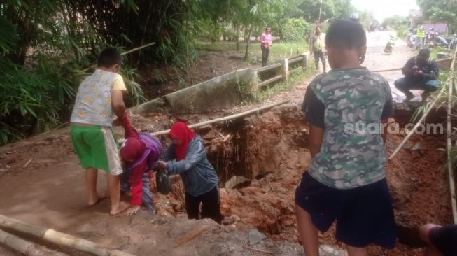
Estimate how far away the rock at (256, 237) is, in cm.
265.0
